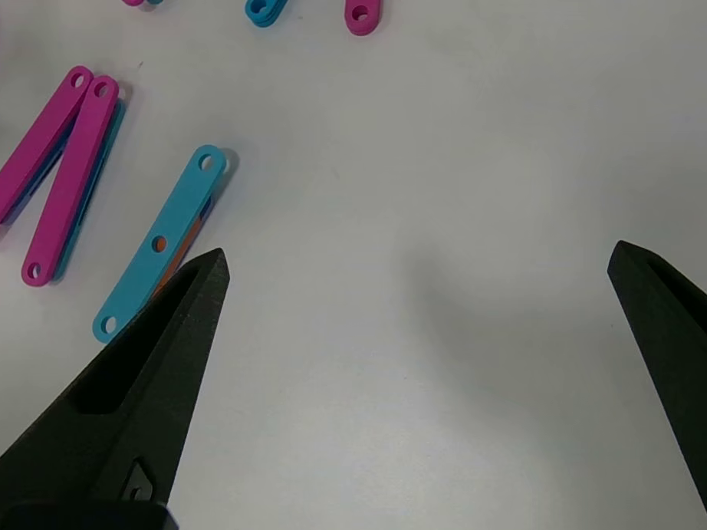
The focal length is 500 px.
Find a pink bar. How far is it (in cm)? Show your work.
Location: (98, 104)
Edge pixels: (33, 285), (108, 77)
Size in pixels = √((108 − 33)² + (285 − 77)²) = 221 px
Physical size ≈ 12.8 cm
Distance = focal length × physical size / size in pixels = 500 × 12.8 / 221 = 29.0 cm
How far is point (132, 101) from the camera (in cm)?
29.9
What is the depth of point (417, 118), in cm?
25.2
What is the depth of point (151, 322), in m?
0.09
